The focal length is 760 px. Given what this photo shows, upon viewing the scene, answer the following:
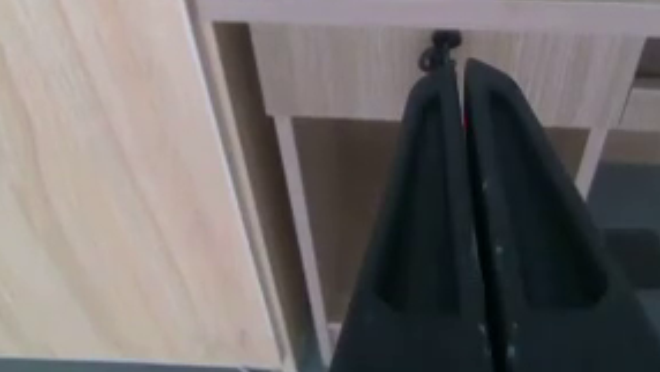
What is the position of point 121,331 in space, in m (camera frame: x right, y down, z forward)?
(-0.223, 0.157, 0.862)

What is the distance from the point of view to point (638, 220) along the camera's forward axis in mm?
1072

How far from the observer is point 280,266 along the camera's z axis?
0.78 metres

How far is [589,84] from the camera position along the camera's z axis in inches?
20.77

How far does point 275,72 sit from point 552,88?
19.9cm

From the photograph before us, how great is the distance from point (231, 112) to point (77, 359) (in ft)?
1.62

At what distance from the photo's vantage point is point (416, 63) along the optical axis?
0.52 m

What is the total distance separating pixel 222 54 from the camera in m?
0.54

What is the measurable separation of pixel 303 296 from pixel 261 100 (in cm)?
35.2

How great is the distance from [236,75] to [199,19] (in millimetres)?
71

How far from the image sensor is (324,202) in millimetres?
805

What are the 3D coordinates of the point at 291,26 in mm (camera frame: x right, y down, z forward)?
(-24, -107, 509)

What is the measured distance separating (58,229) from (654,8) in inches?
21.07

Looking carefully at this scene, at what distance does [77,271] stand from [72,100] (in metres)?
0.25

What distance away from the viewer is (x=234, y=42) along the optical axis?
1.798 feet

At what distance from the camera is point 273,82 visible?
555 mm

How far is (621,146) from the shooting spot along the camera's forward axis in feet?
3.65

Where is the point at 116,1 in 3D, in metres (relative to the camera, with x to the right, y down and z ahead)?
(-0.135, -0.118, 0.490)
